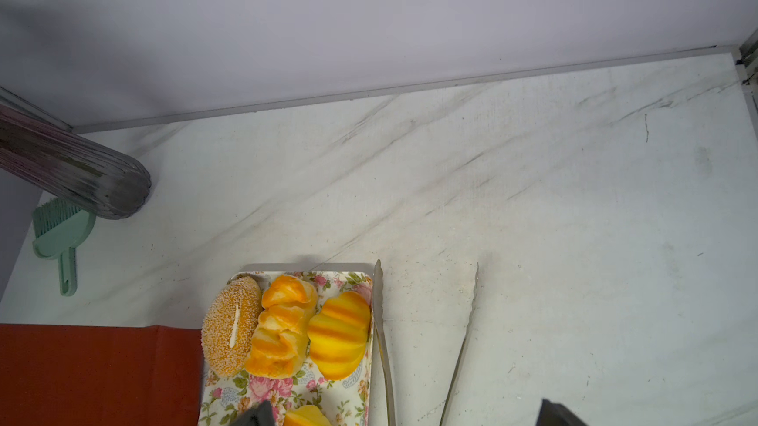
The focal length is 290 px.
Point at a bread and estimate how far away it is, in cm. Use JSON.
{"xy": [230, 321], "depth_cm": 34.8}
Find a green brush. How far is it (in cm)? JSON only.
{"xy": [62, 222], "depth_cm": 51.8}
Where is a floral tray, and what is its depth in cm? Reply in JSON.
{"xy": [230, 394], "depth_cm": 37.4}
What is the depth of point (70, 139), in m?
0.42
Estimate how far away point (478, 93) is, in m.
0.42
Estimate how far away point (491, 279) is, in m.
0.35
